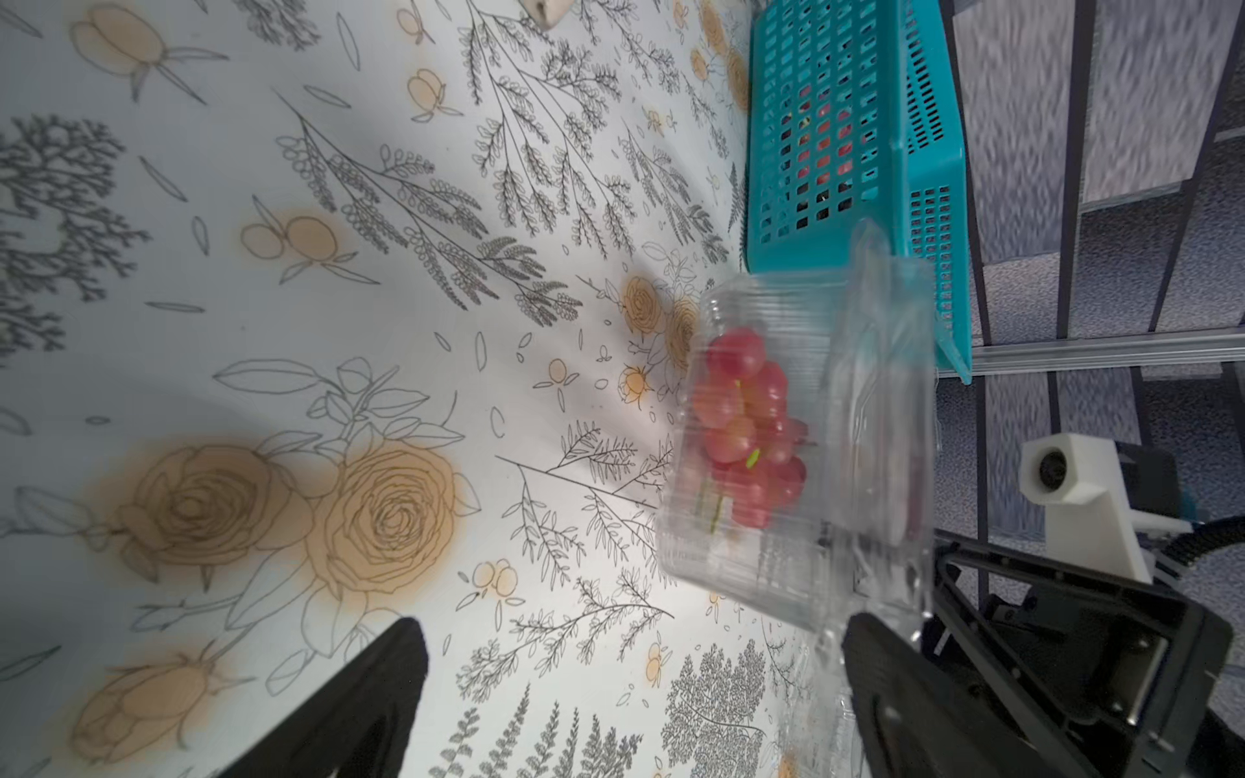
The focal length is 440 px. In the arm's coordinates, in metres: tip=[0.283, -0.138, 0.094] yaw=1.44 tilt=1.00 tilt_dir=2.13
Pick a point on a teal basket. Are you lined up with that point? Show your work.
Teal basket: at (858, 133)
Going straight down, the gripper lands at: (449, 566)
Error right in the picture: about 0.183 m
Error up in the picture: about 0.196 m
Picture right, in the arm's axes = (cos(yaw), sin(yaw)) = (cos(1.44), sin(1.44)) = (0.130, 0.991)
Picture up, in the arm's axes = (-sin(yaw), cos(yaw)) = (-0.991, 0.130)
Move = error right * picture right + error up * picture up = 0.183 * (0.130, 0.991) + 0.196 * (-0.991, 0.130) = (-0.170, 0.207) m
New position = tip + move = (0.283, -0.138) + (-0.170, 0.207) = (0.113, 0.069) m
Length of the move = sqrt((-0.170)^2 + 0.207^2) = 0.268 m
Lined up (within 0.02 m)? 0.268 >= 0.02, so no
